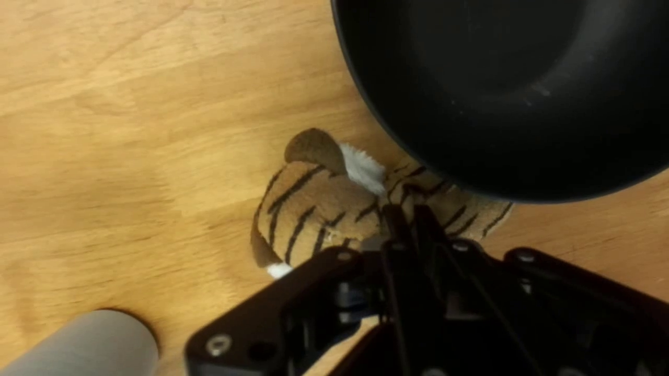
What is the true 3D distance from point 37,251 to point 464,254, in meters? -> About 0.237 m apart.
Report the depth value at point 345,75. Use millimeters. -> Looks like 203 mm.
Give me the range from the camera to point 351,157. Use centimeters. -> The camera is 20.3 cm from point 351,157.
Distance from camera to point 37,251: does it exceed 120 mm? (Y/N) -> Y
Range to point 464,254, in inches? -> Its depth is about 4.9 in.
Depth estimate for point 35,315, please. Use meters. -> Roughly 0.234 m.
